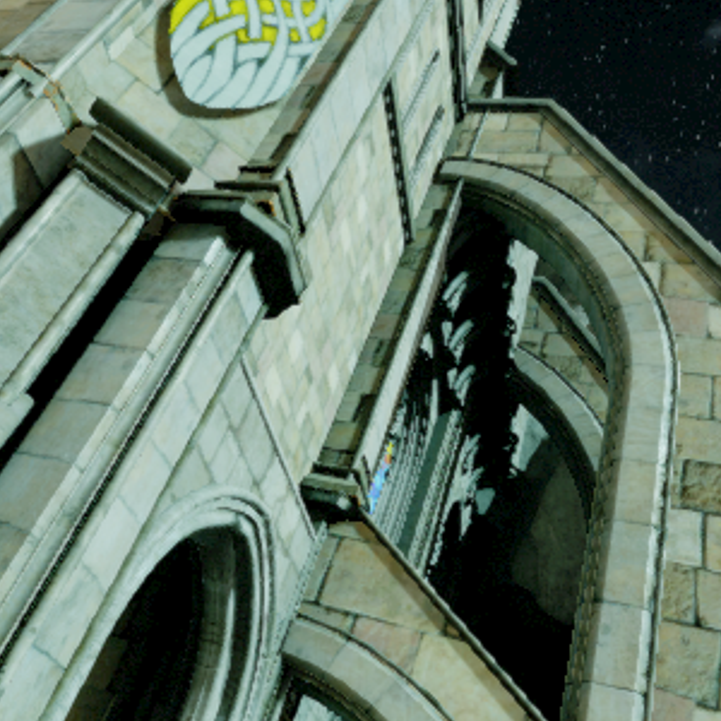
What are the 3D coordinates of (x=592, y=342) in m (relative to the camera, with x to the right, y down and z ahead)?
(4.62, -0.31, 15.84)

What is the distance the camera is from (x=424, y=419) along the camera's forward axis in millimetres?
14411

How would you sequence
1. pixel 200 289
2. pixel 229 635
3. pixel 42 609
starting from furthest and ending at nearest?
pixel 229 635 → pixel 200 289 → pixel 42 609

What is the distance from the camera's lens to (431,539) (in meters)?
14.0

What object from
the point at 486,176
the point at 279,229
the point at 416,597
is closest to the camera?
the point at 279,229

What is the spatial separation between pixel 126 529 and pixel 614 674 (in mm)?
4997

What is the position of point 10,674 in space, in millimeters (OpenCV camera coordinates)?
(-1875, 1682, 3922)

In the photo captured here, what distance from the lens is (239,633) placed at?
752cm

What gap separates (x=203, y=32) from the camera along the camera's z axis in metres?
7.08

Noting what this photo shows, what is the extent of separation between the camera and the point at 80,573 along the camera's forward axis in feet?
14.6

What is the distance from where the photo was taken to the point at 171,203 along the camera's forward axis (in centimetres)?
625

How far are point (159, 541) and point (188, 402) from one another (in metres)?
1.09

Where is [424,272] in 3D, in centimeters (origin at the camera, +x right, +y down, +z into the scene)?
(92, -129, 1173)

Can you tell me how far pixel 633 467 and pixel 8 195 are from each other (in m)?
6.97

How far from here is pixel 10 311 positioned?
4.83 m

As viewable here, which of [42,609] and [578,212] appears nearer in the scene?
[42,609]

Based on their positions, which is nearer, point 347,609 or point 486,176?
point 347,609

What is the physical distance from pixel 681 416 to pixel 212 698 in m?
6.18

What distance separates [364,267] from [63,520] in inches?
266

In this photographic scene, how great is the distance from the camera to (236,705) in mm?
7295

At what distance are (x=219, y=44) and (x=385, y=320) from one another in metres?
4.99

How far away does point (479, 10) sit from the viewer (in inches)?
596

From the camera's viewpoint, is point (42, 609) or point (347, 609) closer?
point (42, 609)
